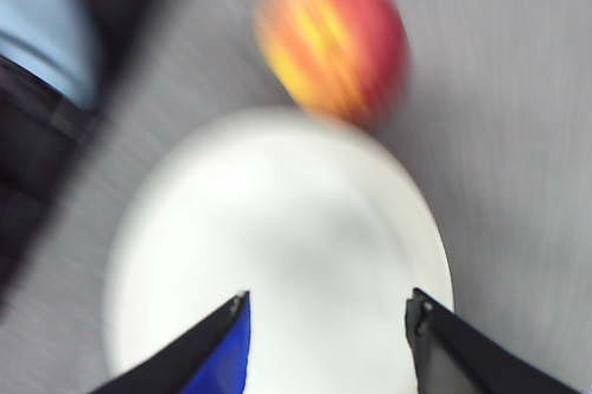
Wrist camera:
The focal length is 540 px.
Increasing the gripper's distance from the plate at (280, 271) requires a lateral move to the right.
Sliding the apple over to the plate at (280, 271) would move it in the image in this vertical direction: down.
